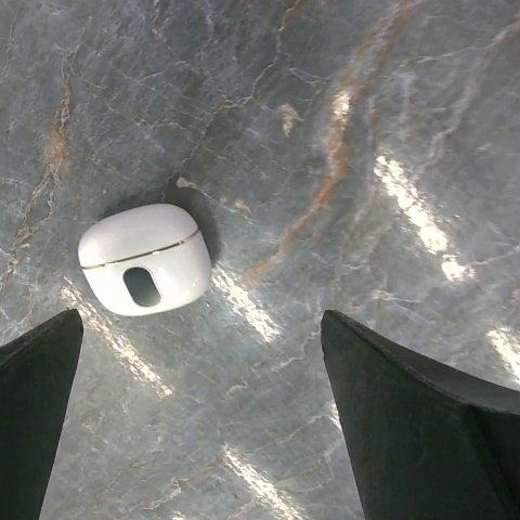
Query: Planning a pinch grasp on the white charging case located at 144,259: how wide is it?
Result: The white charging case located at 144,259 is approximately 51mm in width.
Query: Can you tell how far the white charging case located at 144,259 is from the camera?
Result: From the viewpoint of this photo, the white charging case located at 144,259 is 165mm away.
